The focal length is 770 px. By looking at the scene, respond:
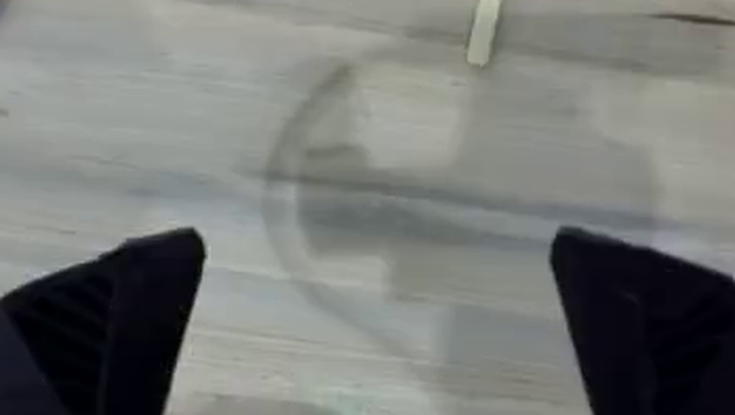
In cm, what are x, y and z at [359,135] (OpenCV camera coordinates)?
(-0.5, -4.0, 43.0)

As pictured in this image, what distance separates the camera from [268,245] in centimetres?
44.1

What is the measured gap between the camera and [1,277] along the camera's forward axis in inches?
17.44

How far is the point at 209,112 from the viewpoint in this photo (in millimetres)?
427

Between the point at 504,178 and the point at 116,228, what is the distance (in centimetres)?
22.1

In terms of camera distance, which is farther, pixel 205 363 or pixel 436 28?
pixel 205 363

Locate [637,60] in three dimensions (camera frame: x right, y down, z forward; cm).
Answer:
(14.8, -8.1, 42.3)

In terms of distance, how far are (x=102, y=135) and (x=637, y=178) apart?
0.30 meters

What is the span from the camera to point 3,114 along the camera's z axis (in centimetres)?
42.6

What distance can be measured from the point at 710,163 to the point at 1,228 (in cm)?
40.3

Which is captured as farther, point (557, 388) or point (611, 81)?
point (557, 388)

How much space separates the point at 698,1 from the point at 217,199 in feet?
0.94

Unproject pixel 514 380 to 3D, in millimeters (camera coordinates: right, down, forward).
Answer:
(87, 103, 457)

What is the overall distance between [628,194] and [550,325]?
8.8 centimetres

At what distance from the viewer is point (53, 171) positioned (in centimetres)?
43.2

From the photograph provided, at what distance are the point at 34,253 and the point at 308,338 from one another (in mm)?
163

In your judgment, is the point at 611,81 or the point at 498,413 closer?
the point at 611,81

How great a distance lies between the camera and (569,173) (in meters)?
0.43

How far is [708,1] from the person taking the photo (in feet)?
1.37

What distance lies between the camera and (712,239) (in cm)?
44.2

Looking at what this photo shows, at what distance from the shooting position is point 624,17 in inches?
16.49
